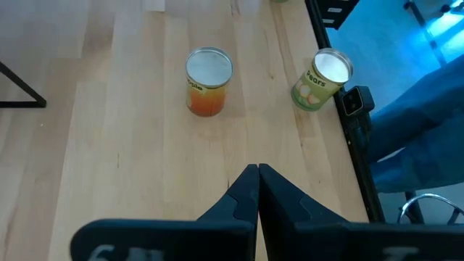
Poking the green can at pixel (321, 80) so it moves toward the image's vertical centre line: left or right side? right
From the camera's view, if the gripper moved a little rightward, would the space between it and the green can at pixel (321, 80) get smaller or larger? smaller
